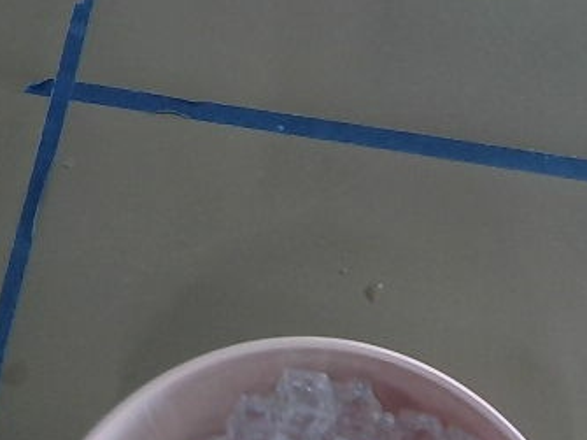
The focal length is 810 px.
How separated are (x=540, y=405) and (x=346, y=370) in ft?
0.346

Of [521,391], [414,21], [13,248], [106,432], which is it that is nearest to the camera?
[106,432]

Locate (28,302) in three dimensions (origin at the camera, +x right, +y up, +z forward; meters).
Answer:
(-0.127, -0.039, 0.413)

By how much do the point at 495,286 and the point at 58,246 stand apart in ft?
0.694

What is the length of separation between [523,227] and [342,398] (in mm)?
116

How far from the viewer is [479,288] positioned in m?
0.371

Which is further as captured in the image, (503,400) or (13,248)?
(13,248)

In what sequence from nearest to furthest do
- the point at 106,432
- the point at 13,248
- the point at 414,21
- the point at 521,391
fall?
1. the point at 106,432
2. the point at 521,391
3. the point at 414,21
4. the point at 13,248

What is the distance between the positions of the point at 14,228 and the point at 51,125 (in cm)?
5.4

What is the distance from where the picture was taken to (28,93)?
1.394 feet

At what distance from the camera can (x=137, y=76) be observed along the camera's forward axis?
41.5 centimetres

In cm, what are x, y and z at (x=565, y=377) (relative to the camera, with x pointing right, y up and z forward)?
(12.2, -7.1, 36.0)

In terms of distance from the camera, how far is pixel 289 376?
331 millimetres

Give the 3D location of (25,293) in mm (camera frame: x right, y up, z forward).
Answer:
(-129, -35, 413)

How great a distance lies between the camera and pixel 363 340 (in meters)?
0.379

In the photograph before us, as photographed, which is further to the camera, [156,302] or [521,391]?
[156,302]

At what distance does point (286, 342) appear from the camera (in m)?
0.299

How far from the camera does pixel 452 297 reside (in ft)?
1.224

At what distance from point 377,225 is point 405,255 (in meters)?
0.019

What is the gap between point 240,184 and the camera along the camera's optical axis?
398 mm

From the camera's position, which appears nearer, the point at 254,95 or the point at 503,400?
the point at 503,400

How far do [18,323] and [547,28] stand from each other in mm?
293

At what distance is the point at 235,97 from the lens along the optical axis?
0.404 m
